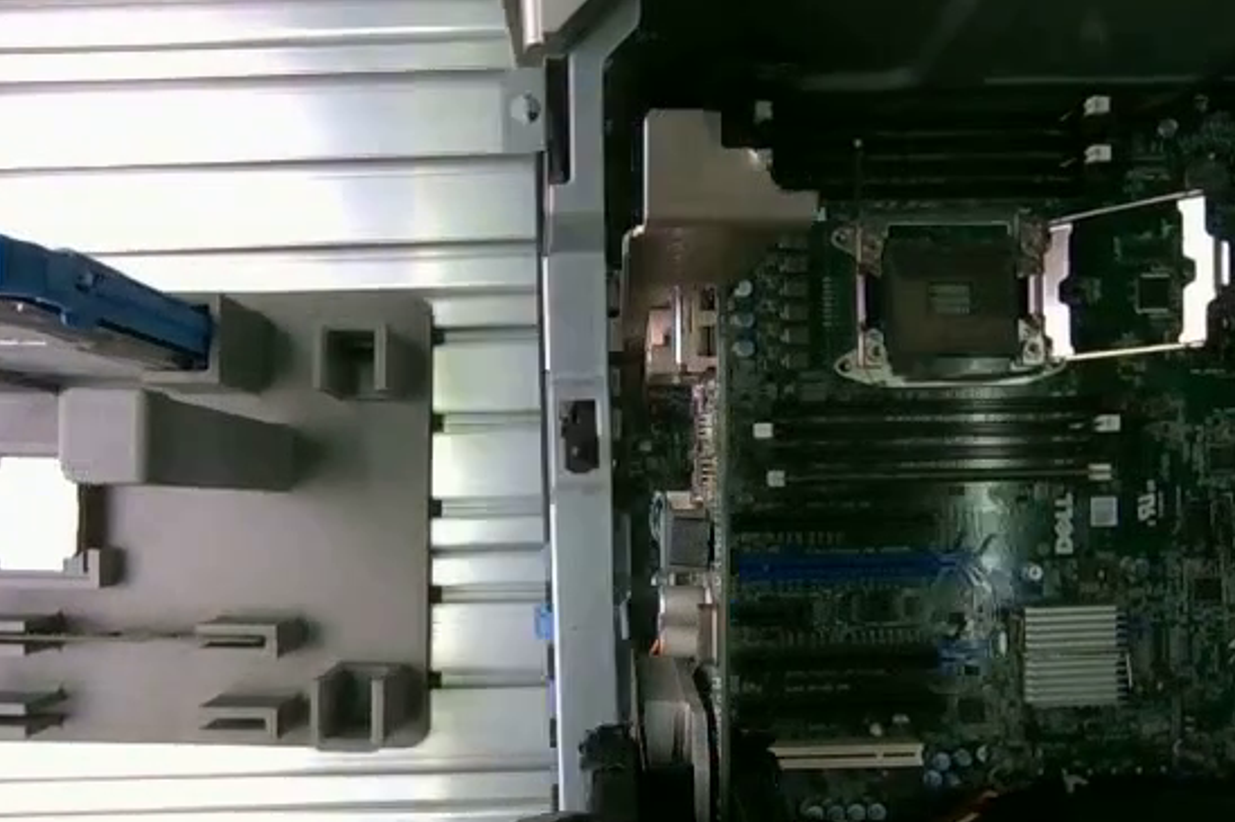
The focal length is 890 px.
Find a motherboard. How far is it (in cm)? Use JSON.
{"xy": [979, 485], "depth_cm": 39.1}
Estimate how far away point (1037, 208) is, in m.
0.388
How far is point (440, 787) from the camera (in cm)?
41.1
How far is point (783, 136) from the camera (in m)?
0.385
